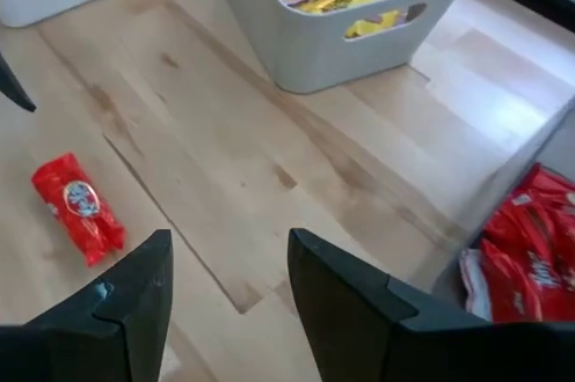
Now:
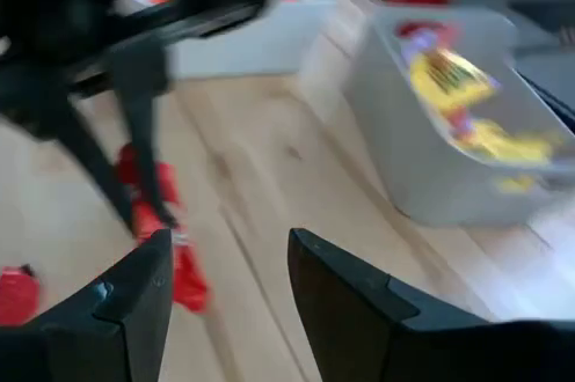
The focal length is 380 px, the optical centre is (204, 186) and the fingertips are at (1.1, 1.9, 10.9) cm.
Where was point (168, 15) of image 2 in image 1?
out of view
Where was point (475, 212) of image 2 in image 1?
[349, 67]
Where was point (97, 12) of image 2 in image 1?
out of view
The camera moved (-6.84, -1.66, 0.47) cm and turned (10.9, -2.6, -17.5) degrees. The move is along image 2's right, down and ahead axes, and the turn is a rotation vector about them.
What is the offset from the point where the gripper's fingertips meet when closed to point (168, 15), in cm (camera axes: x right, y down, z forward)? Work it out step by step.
In image 1: out of view, so can't triangulate
Depth by eye ≈ 16.1 cm
Right of the camera = (x - centre x) · depth / focal length = (168 - 204) · 16.1 / 380 = -1.5 cm
Down from the camera = (y - centre y) · depth / focal length = (15 - 186) · 16.1 / 380 = -7.2 cm
From the fingertips = (right, down, depth) - fingertips = (-1.5, -7.2, 16.1) - (1.1, 1.9, 10.9) = (-2.6, -9.1, 5.2) cm
Would closing now pinch that exact spot? no
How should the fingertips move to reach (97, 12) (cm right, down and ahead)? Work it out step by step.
In image 1: out of view, so can't triangulate
Depth by eye ≈ 15.2 cm
Right of the camera = (x - centre x) · depth / focal length = (97 - 204) · 15.2 / 380 = -4.3 cm
Down from the camera = (y - centre y) · depth / focal length = (12 - 186) · 15.2 / 380 = -7.0 cm
From the fingertips = (right, down, depth) - fingertips = (-4.3, -7.0, 15.2) - (1.1, 1.9, 10.9) = (-5.4, -8.9, 4.3) cm
Would closing now pinch that exact spot? no
